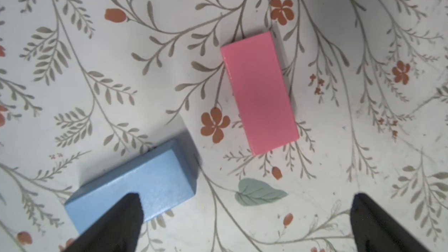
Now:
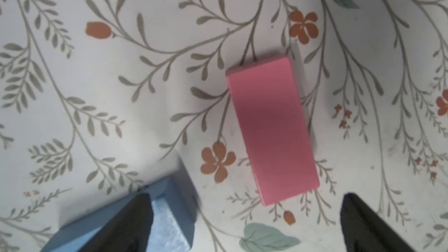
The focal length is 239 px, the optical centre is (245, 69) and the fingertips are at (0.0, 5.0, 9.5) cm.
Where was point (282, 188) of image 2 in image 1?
[268, 140]
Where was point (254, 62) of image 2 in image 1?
[243, 39]
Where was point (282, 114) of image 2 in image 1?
[267, 83]
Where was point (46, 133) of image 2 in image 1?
[70, 102]
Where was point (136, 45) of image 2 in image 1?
[146, 27]
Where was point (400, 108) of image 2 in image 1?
[363, 77]
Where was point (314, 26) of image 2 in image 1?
[290, 10]
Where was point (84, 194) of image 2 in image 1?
[101, 155]
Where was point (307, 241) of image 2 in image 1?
[292, 194]
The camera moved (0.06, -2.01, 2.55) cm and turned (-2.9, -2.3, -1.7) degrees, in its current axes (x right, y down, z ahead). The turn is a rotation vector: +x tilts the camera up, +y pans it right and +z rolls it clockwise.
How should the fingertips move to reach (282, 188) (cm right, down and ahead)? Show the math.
Same point in image 1: (268, 140)
Lens distortion: small
Without the rotation = (268, 140) rotated by (2.9, 2.3, 1.7) degrees = (275, 128)
Shift in y = 128 − 188 = -60 px
Pixels from centre = 128 − 69 = 59 px
Depth = (focal length × move down − pixels from centre × move ahead) ÷ shift = (239 × (-2.01) − 59 × 2.55) ÷ (-60) = (-480.39 − 150.45) ÷ (-60) = -630.84 ÷ (-60) = 10.5 cm
Right of the camera ≈ 1.6 cm
Down from the camera ≈ 4.9 cm
From the fingertips = (right, down, depth) − fingertips = (1.6, 4.9, 10.5) − (0.0, 5.0, 9.5) = (1.6, -0.1, 1.0) cm
Would the fingertips close on that exact spot? maybe
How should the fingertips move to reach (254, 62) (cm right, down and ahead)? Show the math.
Same point in image 1: (243, 39)
Lens distortion: small
Without the rotation = (243, 39) rotated by (2.9, 2.3, 1.7) degrees = (254, 27)
Shift in y = 27 − 62 = -35 px
Pixels from centre = 27 − 69 = -42 px
Depth = (focal length × move down − pixels from centre × move ahead) ÷ shift = (239 × (-2.01) − (-42) × 2.55) ÷ (-35) = (-480.39 − (-107.1)) ÷ (-35) = -373.29 ÷ (-35) = 10.7 cm
Right of the camera = (x − centre x) × depth ÷ focal length = (254 − 245) × 10.7 ÷ 239 = 0.4 cm
Down from the camera = (y − centre y) × depth ÷ focal length = (62 − 69) × 10.7 ÷ 239 = -0.3 cm
From the fingertips = (right, down, depth) − fingertips = (0.4, -0.3, 10.7) − (0.0, 5.0, 9.5) = (0.4, -5.3, 1.2) cm
Would the fingertips close on that exact spot? no
